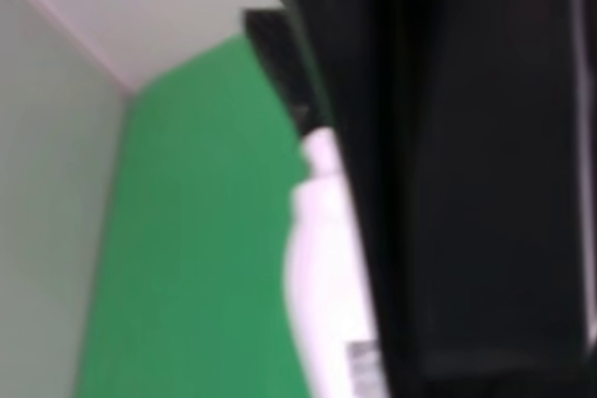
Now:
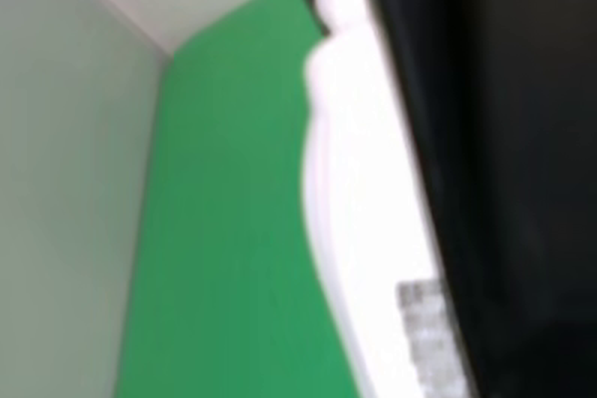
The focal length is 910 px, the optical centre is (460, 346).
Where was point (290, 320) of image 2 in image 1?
[269, 352]
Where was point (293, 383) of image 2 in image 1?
out of view
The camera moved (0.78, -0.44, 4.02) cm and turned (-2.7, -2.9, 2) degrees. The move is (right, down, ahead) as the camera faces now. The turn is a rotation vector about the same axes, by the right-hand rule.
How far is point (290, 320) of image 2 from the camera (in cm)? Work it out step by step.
In image 1: (269, 352)
Lens distortion: small
With the camera's turn undone = (269, 352) rotated by (2.7, 2.9, -2) degrees = (316, 315)
Disparity in x = 316 − 290 = 26 px
Pixels from centre = 316 − 460 = -144 px
Depth = (focal length × move right − pixels from centre × move ahead) ÷ disparity = (910 × 0.78 − (-144) × 4.02) ÷ 26 = (709.8 − (-578.88)) ÷ 26 = 1288.68 ÷ 26 = 49.6 cm
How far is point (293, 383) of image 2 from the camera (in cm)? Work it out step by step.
In image 1: out of view, so can't triangulate
Estimated depth ≈ 48.5 cm
